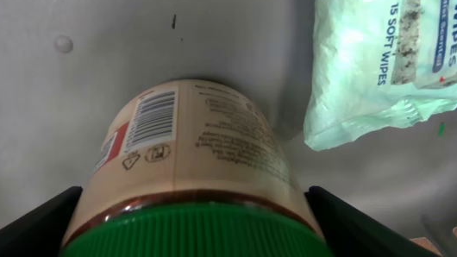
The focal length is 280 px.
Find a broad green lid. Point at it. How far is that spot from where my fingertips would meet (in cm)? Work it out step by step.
Where the fingertips would meet: at (195, 201), depth ~ 9.5 cm
Broad green lid: at (186, 229), depth ~ 5.3 cm
Ahead = object depth - fingertip depth = 5.3 - 9.5 = -4.2 cm
Right of the fingertips ~ -0.1 cm
Down from the fingertips ~ -1.0 cm
Distance = sqrt(ahead**2 + right**2 + down**2) = sqrt((-4.2)**2 + (-0.1)**2 + (-1.0)**2) = 4.3 cm
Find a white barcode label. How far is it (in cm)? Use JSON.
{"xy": [152, 128], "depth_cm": 8.0}
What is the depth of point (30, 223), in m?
0.067
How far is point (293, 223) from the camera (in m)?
0.061
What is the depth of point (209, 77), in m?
0.105
